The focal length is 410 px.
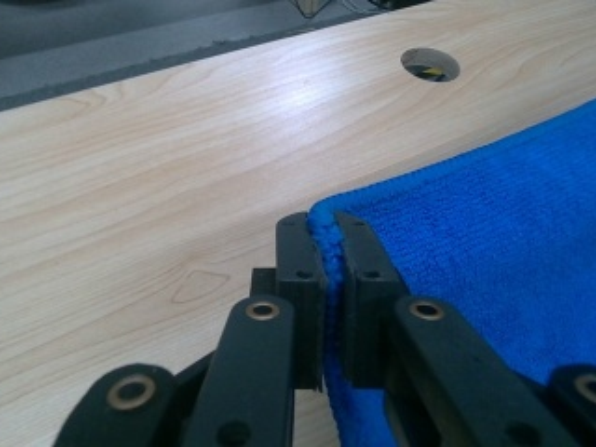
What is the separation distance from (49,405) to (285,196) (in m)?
0.157

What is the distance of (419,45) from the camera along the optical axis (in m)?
0.359

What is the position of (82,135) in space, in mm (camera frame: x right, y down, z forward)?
(-142, -58, 259)

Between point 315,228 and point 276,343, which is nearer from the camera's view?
point 276,343

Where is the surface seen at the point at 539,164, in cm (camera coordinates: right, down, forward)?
(10.4, -2.5, 17.9)

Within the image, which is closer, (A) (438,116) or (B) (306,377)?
(B) (306,377)

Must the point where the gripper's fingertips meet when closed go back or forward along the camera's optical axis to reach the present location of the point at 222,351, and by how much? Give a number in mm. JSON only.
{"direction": "back", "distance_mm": 53}

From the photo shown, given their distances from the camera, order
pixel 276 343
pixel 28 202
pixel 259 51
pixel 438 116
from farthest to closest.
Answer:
pixel 259 51 > pixel 438 116 > pixel 28 202 > pixel 276 343

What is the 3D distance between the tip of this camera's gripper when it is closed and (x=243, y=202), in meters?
0.132

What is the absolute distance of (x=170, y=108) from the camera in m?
0.282

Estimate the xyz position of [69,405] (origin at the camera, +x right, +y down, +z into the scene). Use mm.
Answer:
(-97, 77, 166)

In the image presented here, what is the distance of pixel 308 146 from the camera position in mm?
272

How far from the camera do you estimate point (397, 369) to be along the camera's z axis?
0.072m

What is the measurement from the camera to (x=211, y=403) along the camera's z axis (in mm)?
51

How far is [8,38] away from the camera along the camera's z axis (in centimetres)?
127.6

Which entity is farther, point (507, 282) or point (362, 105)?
point (362, 105)

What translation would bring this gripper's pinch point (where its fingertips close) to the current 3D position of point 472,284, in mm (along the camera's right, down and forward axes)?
(62, 15, 42)

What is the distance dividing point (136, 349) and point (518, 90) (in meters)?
0.334

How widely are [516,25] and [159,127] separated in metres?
0.351

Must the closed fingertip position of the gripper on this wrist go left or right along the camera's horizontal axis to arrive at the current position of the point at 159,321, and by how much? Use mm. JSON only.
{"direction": "left", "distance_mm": 71}

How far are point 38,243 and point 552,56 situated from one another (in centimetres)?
42.5

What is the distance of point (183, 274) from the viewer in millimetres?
207

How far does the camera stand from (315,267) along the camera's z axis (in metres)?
0.085

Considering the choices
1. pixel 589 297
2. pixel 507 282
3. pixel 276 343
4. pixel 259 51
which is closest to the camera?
pixel 276 343

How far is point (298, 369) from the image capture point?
82 mm

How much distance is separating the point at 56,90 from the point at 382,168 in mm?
1218

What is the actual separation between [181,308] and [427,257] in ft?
0.391
